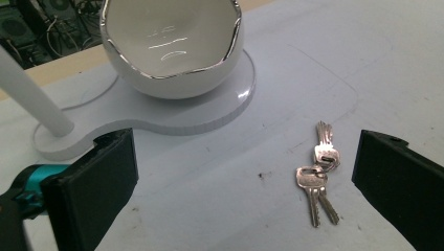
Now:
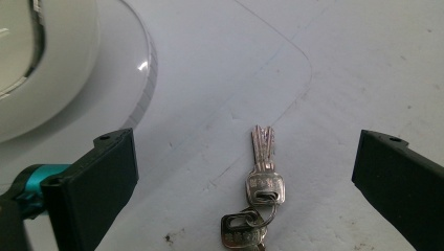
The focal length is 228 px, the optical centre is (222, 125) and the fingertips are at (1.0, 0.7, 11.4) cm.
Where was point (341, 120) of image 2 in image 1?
[380, 129]
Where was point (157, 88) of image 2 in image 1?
[255, 95]
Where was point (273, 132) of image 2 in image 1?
[331, 128]
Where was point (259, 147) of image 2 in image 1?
[322, 134]
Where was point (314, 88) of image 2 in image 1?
[360, 108]
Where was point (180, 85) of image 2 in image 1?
[270, 95]
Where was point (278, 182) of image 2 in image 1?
[335, 153]
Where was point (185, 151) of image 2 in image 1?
[273, 130]
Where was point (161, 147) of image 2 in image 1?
[257, 126]
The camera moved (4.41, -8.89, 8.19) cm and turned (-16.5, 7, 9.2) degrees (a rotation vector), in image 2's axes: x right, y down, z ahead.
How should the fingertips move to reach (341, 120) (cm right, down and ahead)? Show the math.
In image 1: (380, 129)
Lens distortion: small
Without the rotation = (380, 129) rotated by (16.5, -7, -9.2) degrees = (342, 41)
Parallax in y = 41 - 120 = -79 px
Pixels from centre = 41 - 125 = -84 px
Depth = (focal length · move down - pixels from centre · move ahead) / parallax = (228 · (-8.89) - (-84) · 8.19) / (-79) = (-2026.92 - (-687.96)) / (-79) = -1338.96 / (-79) = 16.9 cm
Right of the camera = (x - centre x) · depth / focal length = (341 - 222) · 16.9 / 228 = 8.8 cm
Down from the camera = (y - centre y) · depth / focal length = (120 - 125) · 16.9 / 228 = -0.4 cm
Offset = (right, down, depth) - fingertips = (8.8, -0.4, 16.9) - (1.0, 0.7, 11.4) = (7.8, -1.1, 5.5) cm
Between the fingers? no
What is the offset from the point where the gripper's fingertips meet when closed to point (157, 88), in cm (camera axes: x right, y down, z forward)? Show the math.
In image 1: (255, 95)
Lens distortion: small
Without the rotation = (255, 95) rotated by (16.5, -7, -9.2) degrees = (217, 21)
Parallax in y = 21 - 88 = -67 px
Pixels from centre = 21 - 125 = -104 px
Depth = (focal length · move down - pixels from centre · move ahead) / parallax = (228 · (-8.89) - (-104) · 8.19) / (-67) = (-2026.92 - (-851.76)) / (-67) = -1175.16 / (-67) = 17.5 cm
Right of the camera = (x - centre x) · depth / focal length = (157 - 222) · 17.5 / 228 = -5.0 cm
Down from the camera = (y - centre y) · depth / focal length = (88 - 125) · 17.5 / 228 = -2.8 cm
Offset = (right, down, depth) - fingertips = (-5.0, -2.8, 17.5) - (1.0, 0.7, 11.4) = (-6.0, -3.5, 6.1) cm
Between the fingers? no
